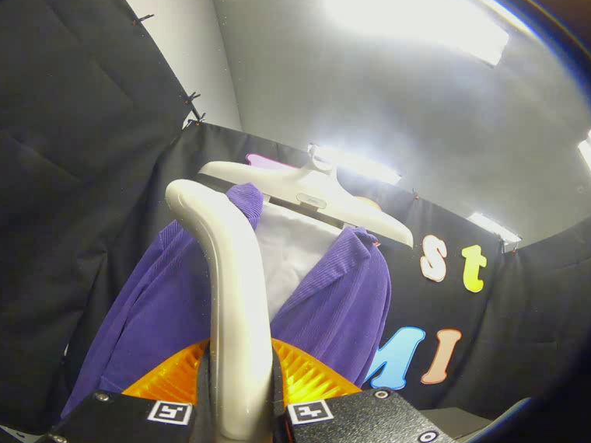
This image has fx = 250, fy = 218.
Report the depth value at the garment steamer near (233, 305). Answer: Roughly 109 millimetres.
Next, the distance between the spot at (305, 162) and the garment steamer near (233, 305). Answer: Roughly 1023 millimetres.
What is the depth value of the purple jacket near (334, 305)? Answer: Roughly 293 millimetres.
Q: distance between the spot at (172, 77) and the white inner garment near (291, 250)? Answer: Roughly 1279 millimetres.
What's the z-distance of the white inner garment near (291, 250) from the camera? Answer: Roughly 344 millimetres.
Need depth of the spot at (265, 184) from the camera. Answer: Roughly 403 millimetres.
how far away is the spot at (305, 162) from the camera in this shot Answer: Roughly 1073 millimetres.
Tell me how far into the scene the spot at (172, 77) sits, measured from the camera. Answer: Roughly 1010 millimetres.
